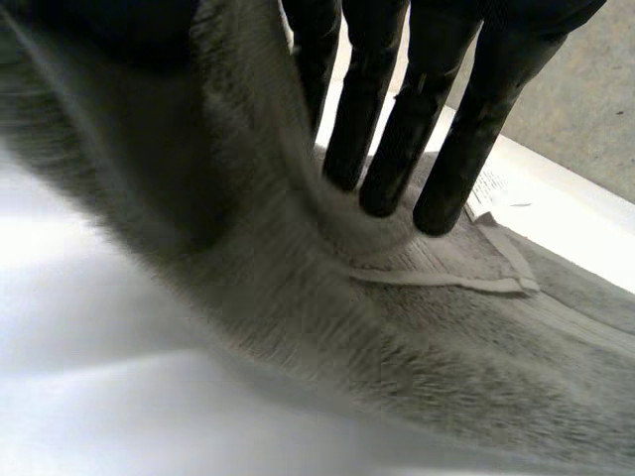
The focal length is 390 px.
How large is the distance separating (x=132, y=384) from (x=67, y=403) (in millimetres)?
24

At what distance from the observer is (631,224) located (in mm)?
460

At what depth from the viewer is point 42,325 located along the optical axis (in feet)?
0.583

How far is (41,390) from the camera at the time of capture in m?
0.158

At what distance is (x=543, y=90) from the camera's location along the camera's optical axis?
648 millimetres

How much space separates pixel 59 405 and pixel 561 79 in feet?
2.479

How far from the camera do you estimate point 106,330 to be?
0.597 feet

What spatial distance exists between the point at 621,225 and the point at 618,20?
0.324 m

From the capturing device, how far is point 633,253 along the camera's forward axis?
0.386 metres

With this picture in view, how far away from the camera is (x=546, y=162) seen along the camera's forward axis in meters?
0.623

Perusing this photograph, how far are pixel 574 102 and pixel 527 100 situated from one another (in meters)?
0.080

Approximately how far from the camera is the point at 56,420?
0.152 meters

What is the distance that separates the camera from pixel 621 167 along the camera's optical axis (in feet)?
1.829

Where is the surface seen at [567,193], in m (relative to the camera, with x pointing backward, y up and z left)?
(-0.498, 0.053, -0.325)

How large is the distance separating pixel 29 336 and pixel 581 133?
2.358 feet

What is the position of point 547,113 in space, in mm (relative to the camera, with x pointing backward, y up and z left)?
(-644, 202, -388)

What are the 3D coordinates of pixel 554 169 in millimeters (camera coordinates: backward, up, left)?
(-597, 101, -370)

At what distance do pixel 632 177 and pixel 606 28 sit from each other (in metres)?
0.222
